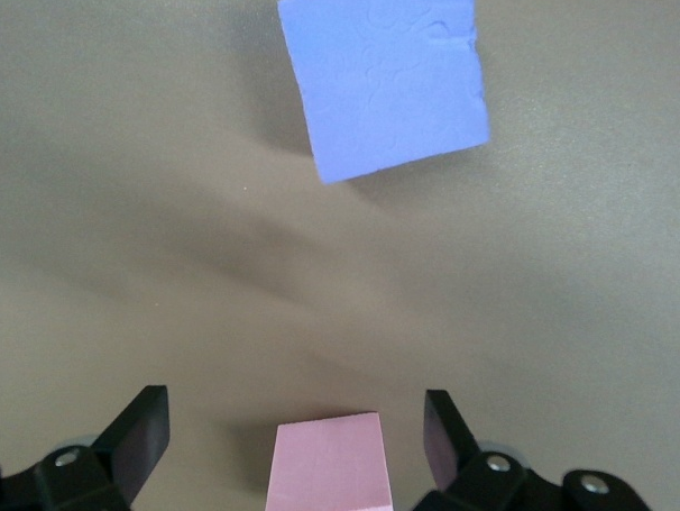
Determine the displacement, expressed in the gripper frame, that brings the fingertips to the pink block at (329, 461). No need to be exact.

Travel 0.01 m right, 0.05 m down and 0.06 m forward.

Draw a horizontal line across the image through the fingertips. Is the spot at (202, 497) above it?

No.

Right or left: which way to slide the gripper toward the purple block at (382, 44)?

From what I can see, right.

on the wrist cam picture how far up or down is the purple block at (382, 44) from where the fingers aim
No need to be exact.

Looks like 0.13 m up.

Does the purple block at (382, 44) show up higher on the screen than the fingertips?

Yes.

